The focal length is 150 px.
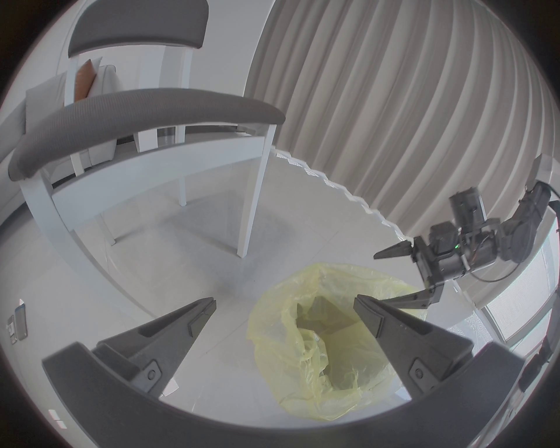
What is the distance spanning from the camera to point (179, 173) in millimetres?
156

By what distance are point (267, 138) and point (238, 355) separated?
19.74 inches

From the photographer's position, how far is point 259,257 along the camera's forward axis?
53.9 centimetres

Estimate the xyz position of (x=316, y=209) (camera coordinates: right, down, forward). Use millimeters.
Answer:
(219, -86, 906)

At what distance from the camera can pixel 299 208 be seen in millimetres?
855

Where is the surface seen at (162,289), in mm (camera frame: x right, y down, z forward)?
(-344, 191, 346)

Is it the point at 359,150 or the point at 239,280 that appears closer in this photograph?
the point at 239,280

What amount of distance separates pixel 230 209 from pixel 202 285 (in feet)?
1.25

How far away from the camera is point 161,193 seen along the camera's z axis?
616mm

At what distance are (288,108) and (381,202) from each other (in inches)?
48.26

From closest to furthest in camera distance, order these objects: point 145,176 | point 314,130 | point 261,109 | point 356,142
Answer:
point 145,176 < point 261,109 < point 356,142 < point 314,130

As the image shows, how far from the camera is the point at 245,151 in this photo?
0.24 meters

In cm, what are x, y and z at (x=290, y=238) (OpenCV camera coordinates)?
(4.1, 6.2, 65.9)

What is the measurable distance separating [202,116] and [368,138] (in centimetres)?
132.5

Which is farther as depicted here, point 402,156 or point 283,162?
point 283,162

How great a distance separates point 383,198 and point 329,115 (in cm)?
84.5

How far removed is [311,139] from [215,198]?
3.658ft

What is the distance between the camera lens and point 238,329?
345 mm

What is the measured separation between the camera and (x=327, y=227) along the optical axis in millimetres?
799

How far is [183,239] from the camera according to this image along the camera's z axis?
49.0cm

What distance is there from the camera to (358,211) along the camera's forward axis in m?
1.08

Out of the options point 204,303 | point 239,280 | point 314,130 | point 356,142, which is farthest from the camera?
point 314,130

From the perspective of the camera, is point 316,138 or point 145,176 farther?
point 316,138
